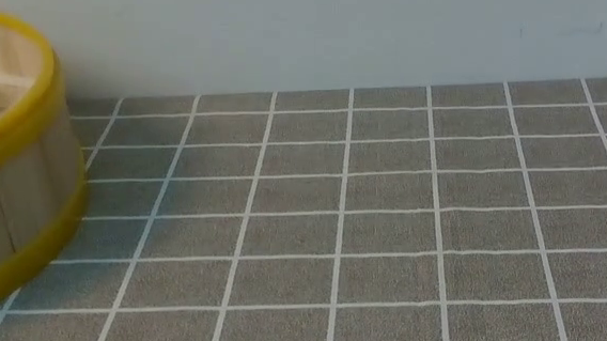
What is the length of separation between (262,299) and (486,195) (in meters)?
0.134

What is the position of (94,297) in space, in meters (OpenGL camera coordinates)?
(-0.092, -0.056, -0.432)

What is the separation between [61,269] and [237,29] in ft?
0.711

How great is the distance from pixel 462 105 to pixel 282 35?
119 mm

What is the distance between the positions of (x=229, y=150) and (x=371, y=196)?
0.100 m

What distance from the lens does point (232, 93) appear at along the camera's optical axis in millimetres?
626

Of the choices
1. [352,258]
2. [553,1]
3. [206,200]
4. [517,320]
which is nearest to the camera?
[517,320]

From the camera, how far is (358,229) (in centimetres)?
46.4

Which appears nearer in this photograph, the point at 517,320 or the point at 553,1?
the point at 517,320

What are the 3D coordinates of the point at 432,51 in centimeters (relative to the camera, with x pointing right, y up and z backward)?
(8.0, 7.4, -61.0)

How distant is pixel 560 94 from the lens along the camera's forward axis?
583 millimetres

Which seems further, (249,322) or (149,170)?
(149,170)

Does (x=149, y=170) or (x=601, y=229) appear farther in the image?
(x=149, y=170)

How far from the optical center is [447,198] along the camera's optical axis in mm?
483

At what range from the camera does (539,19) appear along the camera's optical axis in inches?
23.45

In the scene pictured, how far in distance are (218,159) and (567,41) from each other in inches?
9.06

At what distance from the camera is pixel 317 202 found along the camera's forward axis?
48.9 centimetres

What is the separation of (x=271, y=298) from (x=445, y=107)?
21.1 cm

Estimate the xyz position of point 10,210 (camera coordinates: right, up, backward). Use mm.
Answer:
(-128, -18, -436)

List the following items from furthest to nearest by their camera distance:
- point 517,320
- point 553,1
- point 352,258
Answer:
point 553,1 → point 352,258 → point 517,320

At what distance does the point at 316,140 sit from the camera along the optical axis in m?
0.554

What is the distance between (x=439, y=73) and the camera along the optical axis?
0.615m

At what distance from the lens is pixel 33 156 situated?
1.469ft
